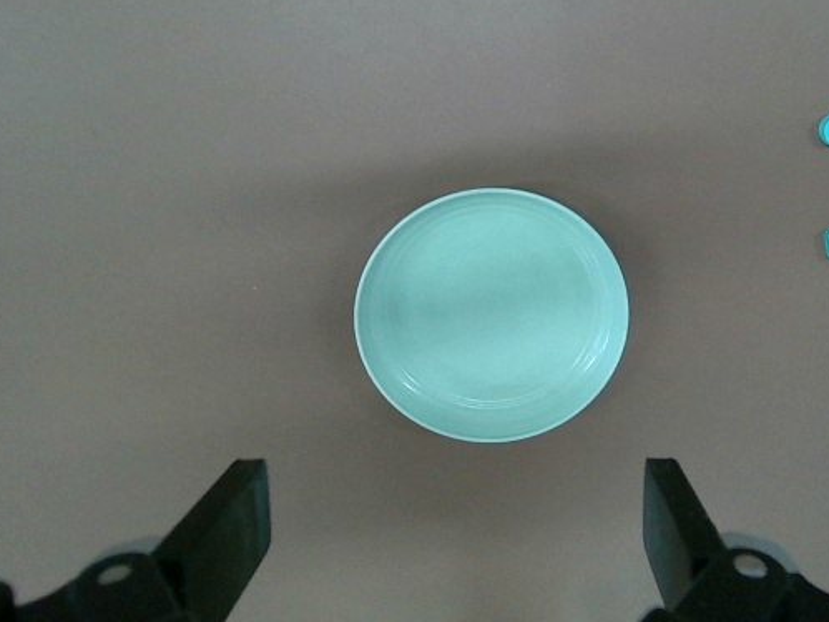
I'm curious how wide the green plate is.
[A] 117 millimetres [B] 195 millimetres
[B] 195 millimetres
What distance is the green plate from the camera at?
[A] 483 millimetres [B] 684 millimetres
[A] 483 millimetres
